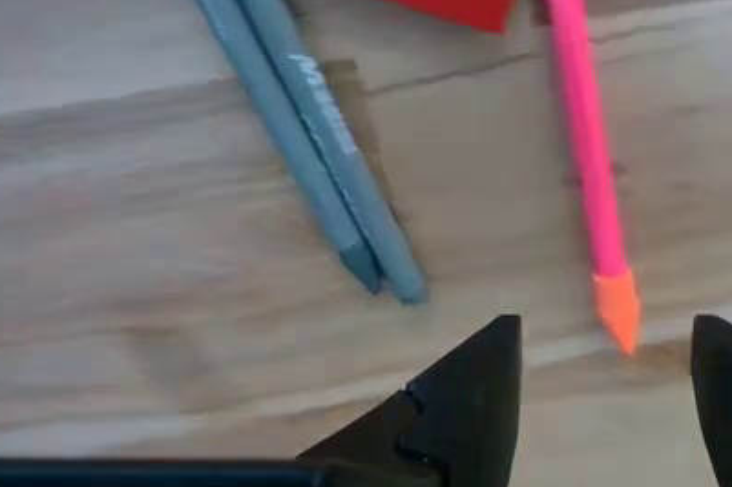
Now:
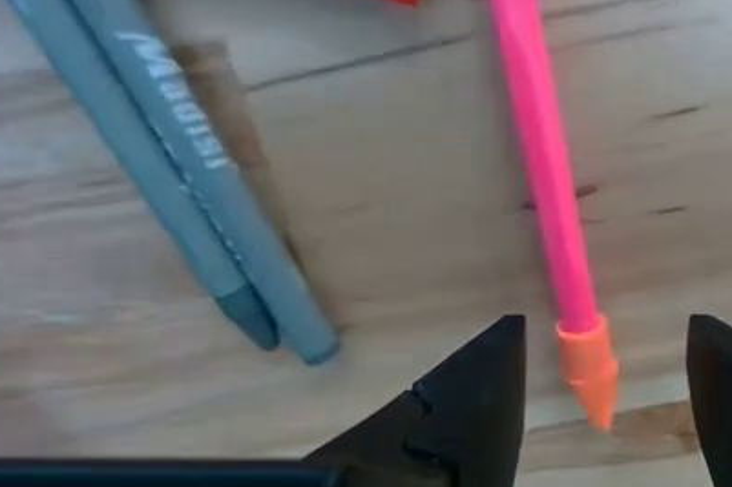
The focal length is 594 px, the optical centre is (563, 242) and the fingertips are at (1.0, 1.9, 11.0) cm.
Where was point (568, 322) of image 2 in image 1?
[603, 269]
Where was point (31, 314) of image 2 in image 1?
[195, 267]
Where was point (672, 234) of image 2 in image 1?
[682, 203]
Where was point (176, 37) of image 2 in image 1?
[322, 56]
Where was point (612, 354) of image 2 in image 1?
[636, 298]
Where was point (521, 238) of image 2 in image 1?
[569, 207]
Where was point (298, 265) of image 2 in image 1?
[401, 228]
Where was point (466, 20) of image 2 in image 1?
[533, 42]
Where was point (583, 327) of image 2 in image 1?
[614, 272]
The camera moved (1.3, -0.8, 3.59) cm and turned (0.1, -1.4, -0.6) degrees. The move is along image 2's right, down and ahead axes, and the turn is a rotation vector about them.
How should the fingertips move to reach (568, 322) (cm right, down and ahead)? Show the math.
Match in image 1: (603, 269)
Lens distortion: small
Without the rotation = (603, 269) rotated by (-0.1, 1.4, 0.6) degrees = (617, 271)
Shift in y = 271 - 322 = -51 px
Pixels from centre = 271 - 242 = 29 px
Depth = (focal length · move down - pixels from centre · move ahead) / shift = (594 · (-0.8) - 29 · 3.59) / (-51) = (-475.2 - 104.11) / (-51) = -579.31 / (-51) = 11.4 cm
Right of the camera = (x - centre x) · depth / focal length = (568 - 563) · 11.4 / 594 = 0.1 cm
Down from the camera = (y - centre y) · depth / focal length = (322 - 242) · 11.4 / 594 = 1.5 cm
Offset = (right, down, depth) - fingertips = (0.1, 1.5, 11.4) - (1.0, 1.9, 11.0) = (-0.9, -0.4, 0.4) cm
Between the fingers? maybe
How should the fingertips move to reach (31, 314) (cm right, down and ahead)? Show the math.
Match in image 1: (195, 267)
Lens distortion: small
Without the rotation = (195, 267) rotated by (-0.1, 1.4, 0.6) degrees = (215, 264)
Shift in x = 215 - 31 = 184 px
Pixels from centre = 215 - 563 = -348 px
Depth = (focal length · move right - pixels from centre · move ahead) / shift = (594 · 1.3 - (-348) · 3.59) / 184 = (772.2 - (-1249.32)) / 184 = 2021.52 / 184 = 11.0 cm
Right of the camera ≈ -10.0 cm
Down from the camera ≈ 1.4 cm
Offset = (right, down, depth) - fingertips = (-10.0, 1.4, 11.0) - (1.0, 1.9, 11.0) = (-11.0, -0.5, 0.0) cm
Between the fingers? no
